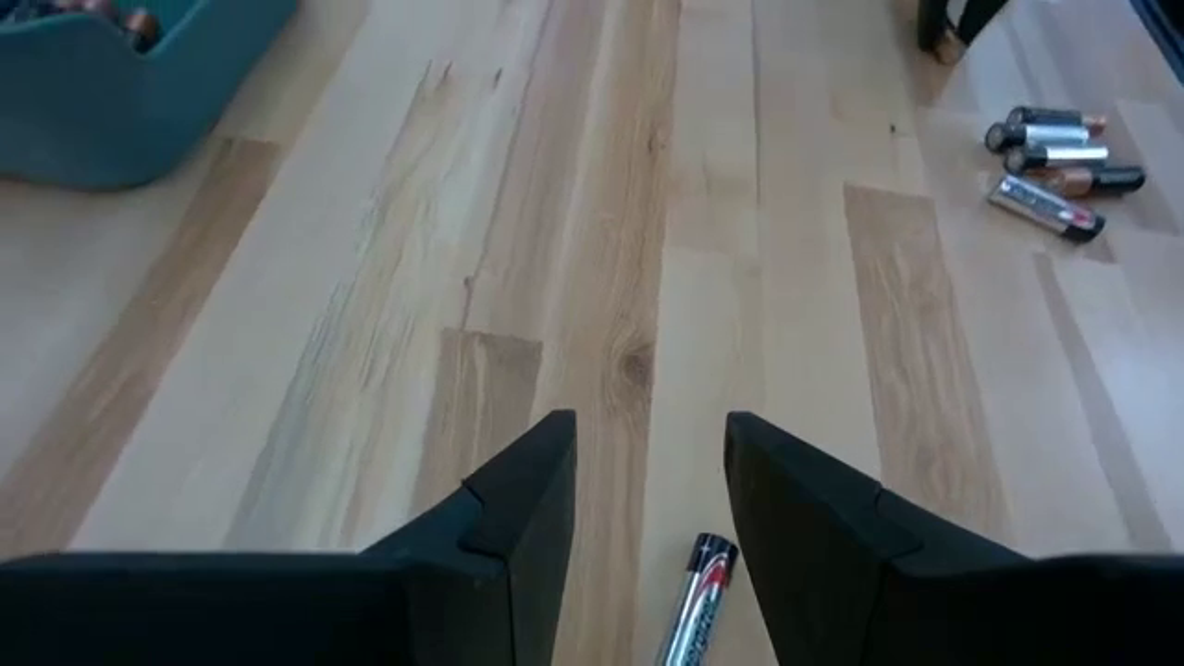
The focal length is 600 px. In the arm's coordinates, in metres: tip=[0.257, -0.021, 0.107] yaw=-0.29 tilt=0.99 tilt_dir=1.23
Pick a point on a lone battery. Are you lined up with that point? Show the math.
Lone battery: at (690, 596)
Where the gripper would land if it went straight down: (603, 590)
Gap right in the image ~ 0.027 m
Gap up in the image ~ -0.002 m
Image right, in the arm's axes = (cos(yaw), sin(yaw)) = (cos(-0.29), sin(-0.29)) = (0.958, -0.286)
Image up, in the arm's axes = (-sin(yaw), cos(yaw)) = (0.286, 0.958)
Move = gap right * image right + gap up * image up = 0.027 * (0.958, -0.286) + (-0.002) * (0.286, 0.958) = (0.025, -0.010) m
Goal = tip + move = (0.257, -0.021) + (0.025, -0.010) = (0.282, -0.031) m
Length of the move = sqrt(0.025**2 + (-0.010)**2) = 0.027 m
Lined up (within 0.02 m)? 0.027 >= 0.02, so no
